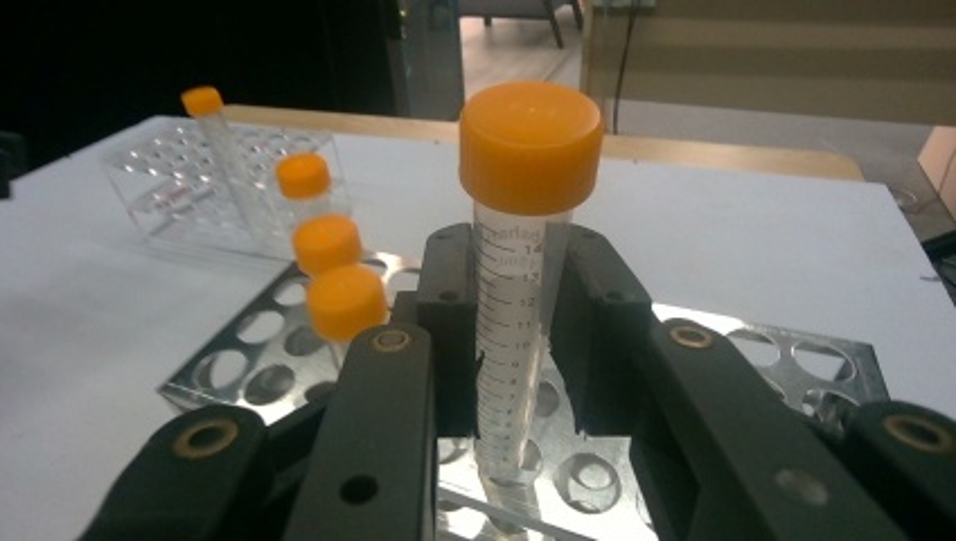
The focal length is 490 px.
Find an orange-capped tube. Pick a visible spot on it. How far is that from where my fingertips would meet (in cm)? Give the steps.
Where the fingertips would meet: pixel (515, 308), depth ≈ 11.2 cm
Orange-capped tube: pixel (328, 242), depth ≈ 15.1 cm
Forward = object depth - fingertip depth = 15.1 - 11.2 = 3.9 cm
Right of the fingertips ≈ -5.5 cm
Down from the fingertips ≈ -1.7 cm
Total distance = √(forward² + right² + down²) = √(3.9² + (-5.5)² + (-1.7)²) = 7.0 cm
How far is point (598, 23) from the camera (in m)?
1.419
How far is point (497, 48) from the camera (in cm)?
339.1
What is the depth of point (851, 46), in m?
1.219
